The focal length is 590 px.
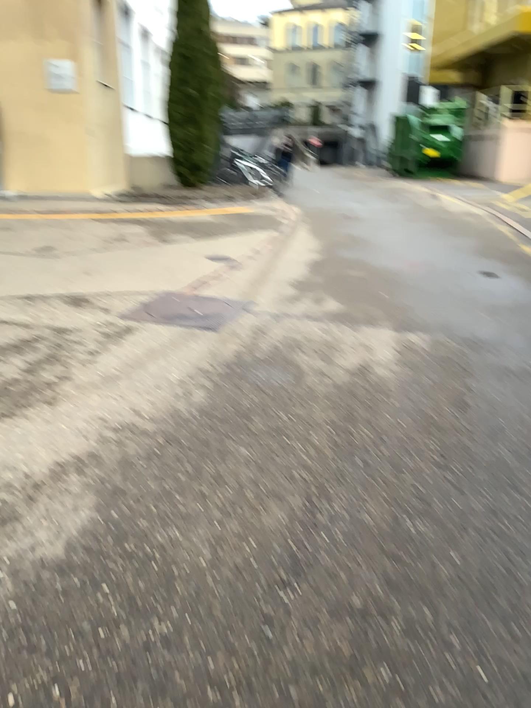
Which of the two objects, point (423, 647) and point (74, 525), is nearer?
point (423, 647)

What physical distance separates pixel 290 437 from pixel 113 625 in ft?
4.17

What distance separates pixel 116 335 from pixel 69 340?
32 centimetres

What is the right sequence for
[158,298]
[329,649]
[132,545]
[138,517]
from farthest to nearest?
[158,298] > [138,517] > [132,545] > [329,649]

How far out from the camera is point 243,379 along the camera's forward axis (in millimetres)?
3391

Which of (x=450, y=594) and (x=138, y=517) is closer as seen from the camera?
(x=450, y=594)

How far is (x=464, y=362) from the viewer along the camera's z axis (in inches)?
148

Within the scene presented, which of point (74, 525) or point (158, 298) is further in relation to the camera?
point (158, 298)

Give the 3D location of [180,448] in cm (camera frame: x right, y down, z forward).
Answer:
(-38, 46, 264)

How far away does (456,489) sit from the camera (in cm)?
240

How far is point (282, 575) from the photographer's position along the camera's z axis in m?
1.90

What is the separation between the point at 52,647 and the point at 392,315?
3.55 metres

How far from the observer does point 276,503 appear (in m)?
2.26

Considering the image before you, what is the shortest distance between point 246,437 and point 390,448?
0.67m

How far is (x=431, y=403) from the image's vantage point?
3158 mm

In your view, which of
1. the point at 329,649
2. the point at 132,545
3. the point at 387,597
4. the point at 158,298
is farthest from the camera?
the point at 158,298

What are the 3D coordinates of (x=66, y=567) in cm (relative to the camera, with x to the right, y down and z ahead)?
(-65, 72, 192)

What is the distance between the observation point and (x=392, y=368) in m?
3.64

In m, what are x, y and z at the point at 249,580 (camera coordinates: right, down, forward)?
(-0.05, 0.75, 1.87)

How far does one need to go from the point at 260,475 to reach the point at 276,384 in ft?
3.13

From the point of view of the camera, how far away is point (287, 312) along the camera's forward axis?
15.4ft

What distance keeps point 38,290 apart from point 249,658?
161 inches

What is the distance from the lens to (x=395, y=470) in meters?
2.52
